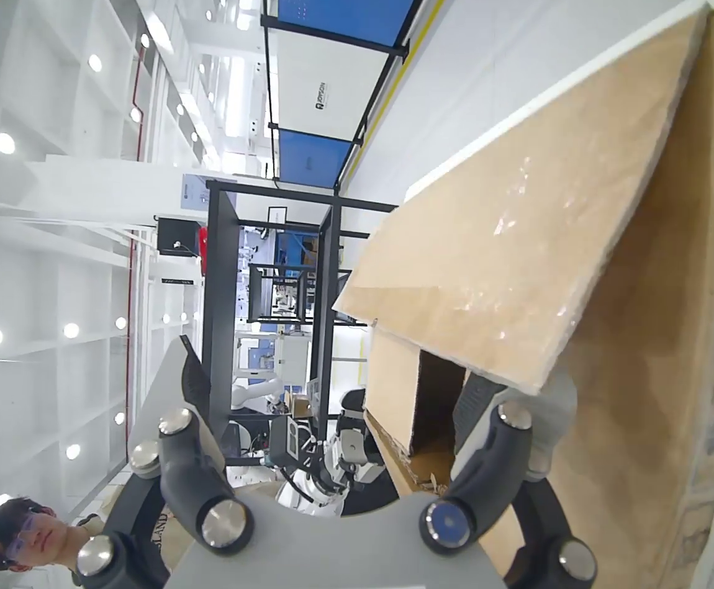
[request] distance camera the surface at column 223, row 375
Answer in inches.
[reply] ~35.0 inches
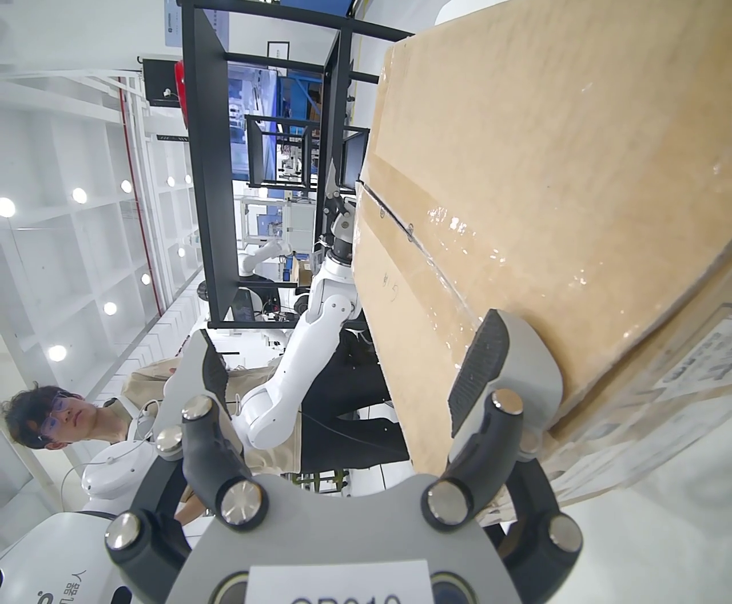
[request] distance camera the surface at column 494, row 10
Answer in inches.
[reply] ~4.6 inches
